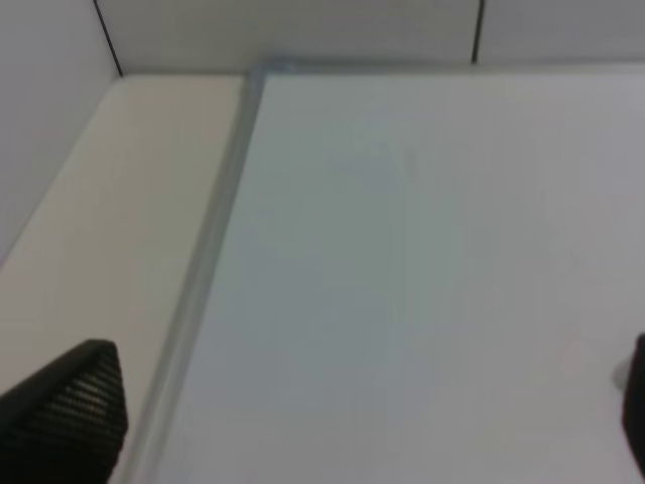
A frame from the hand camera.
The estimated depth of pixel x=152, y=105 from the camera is 27.9 in.
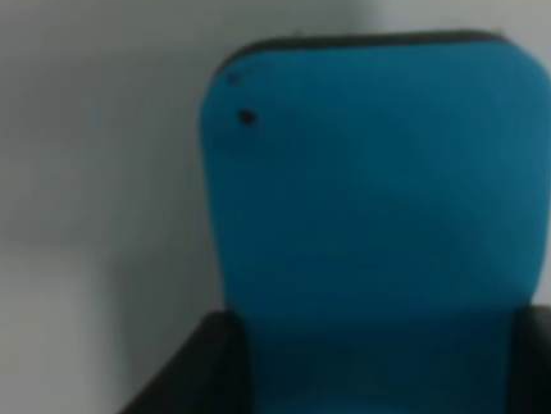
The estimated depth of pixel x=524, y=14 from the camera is 5.1 in.
